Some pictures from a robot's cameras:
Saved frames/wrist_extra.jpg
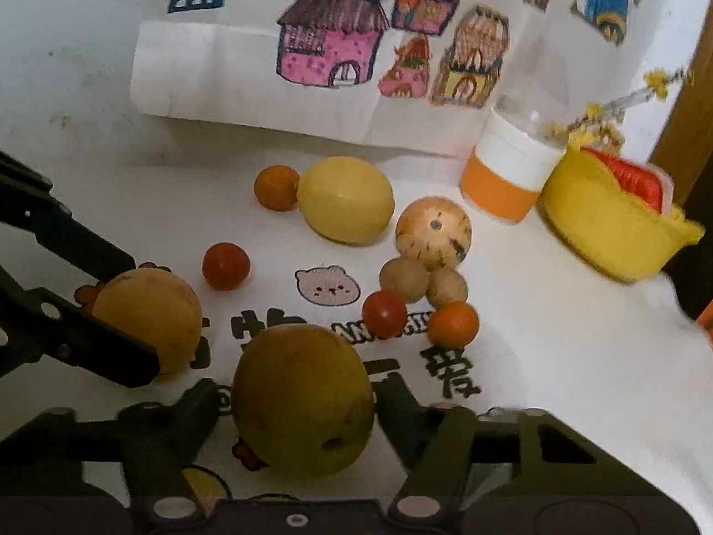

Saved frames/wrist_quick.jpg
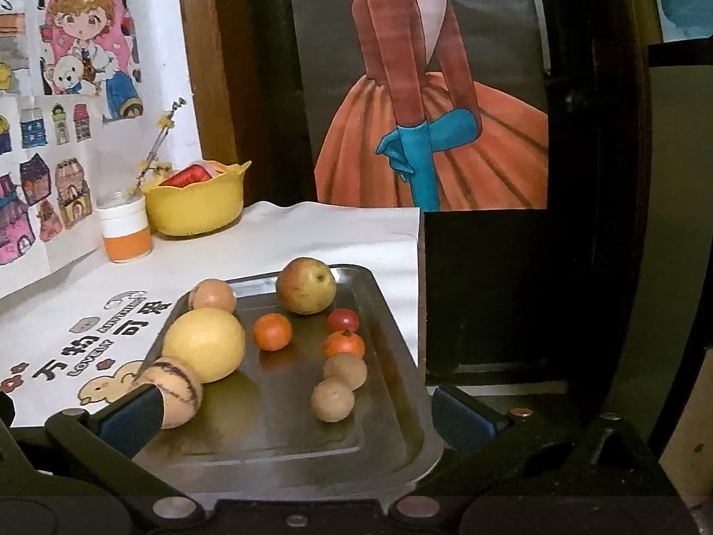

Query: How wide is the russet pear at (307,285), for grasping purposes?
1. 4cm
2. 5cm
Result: 2.
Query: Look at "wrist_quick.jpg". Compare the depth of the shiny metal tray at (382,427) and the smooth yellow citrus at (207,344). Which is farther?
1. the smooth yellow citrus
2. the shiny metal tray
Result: 1.
